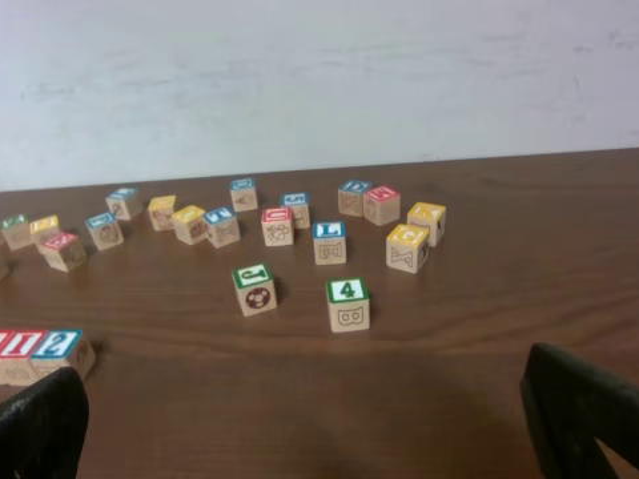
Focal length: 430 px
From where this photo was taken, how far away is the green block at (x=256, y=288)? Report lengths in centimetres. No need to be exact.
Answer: 36
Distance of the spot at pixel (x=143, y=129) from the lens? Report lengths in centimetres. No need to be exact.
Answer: 59
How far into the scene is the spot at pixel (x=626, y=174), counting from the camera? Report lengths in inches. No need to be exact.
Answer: 21
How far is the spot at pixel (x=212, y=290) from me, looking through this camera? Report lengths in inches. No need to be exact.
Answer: 16
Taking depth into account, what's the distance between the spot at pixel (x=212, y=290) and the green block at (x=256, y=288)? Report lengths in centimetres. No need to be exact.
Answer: 6
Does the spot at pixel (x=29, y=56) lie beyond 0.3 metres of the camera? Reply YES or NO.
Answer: YES.
